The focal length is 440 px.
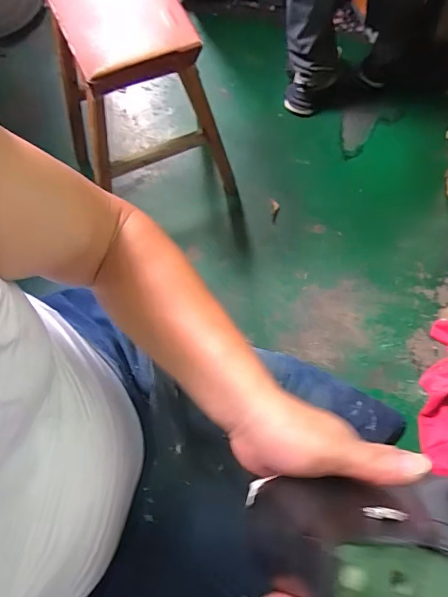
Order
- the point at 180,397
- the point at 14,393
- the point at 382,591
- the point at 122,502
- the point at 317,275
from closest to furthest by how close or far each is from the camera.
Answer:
the point at 382,591
the point at 14,393
the point at 122,502
the point at 180,397
the point at 317,275

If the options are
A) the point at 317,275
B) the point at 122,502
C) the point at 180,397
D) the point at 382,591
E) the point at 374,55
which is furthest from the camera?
the point at 374,55

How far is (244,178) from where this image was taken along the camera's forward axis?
1.300 m

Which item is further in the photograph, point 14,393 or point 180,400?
point 180,400

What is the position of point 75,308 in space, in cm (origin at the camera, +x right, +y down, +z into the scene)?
(-18.2, 1.5, 55.3)

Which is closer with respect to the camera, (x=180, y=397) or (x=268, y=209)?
(x=180, y=397)

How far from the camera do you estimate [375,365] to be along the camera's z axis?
107.1 cm

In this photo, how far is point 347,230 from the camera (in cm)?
122.2

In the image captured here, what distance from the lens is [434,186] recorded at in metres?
1.241

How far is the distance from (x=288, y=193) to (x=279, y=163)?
9.6 centimetres

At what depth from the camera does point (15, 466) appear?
0.304 m

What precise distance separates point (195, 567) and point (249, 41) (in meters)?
1.518

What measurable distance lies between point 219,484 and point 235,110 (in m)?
1.148

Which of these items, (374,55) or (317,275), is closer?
(317,275)

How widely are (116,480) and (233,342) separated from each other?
0.189m

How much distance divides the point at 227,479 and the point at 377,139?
1.114 metres

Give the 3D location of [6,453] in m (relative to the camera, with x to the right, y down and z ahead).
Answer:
(-0.145, 0.105, 0.295)

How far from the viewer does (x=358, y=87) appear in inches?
53.28

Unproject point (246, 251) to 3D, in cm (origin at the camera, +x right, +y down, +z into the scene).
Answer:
(6.9, -12.8, 124.3)

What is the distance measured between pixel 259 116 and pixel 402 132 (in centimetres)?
42.7

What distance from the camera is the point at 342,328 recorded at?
43.87 inches

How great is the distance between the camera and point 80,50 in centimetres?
88.6

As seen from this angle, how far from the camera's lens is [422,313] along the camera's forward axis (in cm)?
110.9
